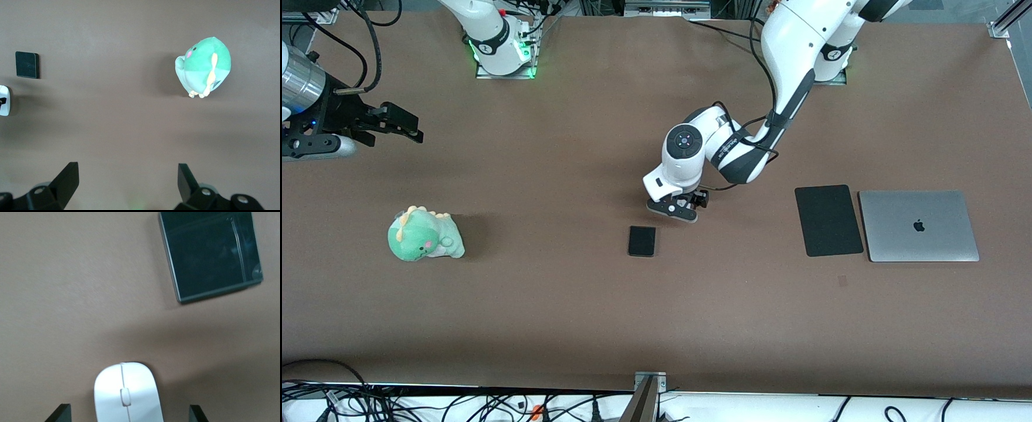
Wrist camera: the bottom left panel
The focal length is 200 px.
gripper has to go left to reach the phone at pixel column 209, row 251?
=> No.
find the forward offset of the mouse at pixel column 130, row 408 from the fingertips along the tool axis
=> ~0.014 metres.
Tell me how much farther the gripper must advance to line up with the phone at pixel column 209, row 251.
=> ~0.018 metres.
